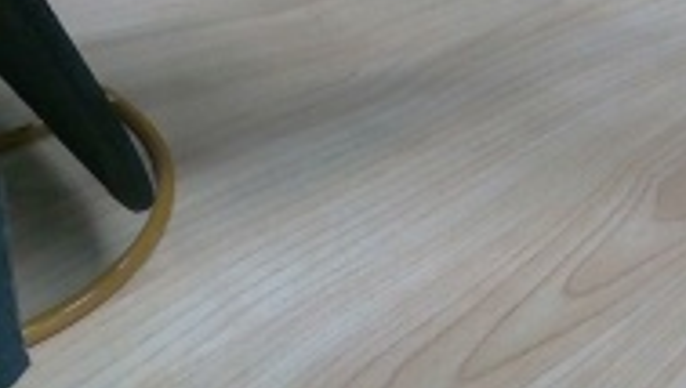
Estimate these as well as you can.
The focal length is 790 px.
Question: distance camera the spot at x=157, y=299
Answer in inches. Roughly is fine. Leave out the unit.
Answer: 8

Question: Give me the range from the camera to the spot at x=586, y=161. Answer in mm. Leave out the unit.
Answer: 290

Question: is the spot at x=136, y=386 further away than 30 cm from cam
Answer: no

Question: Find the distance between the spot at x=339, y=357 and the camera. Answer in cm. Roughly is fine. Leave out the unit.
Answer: 20

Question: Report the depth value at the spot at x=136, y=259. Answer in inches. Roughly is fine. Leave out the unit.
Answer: 8

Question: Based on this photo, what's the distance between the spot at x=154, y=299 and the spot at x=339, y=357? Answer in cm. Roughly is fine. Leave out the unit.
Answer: 5

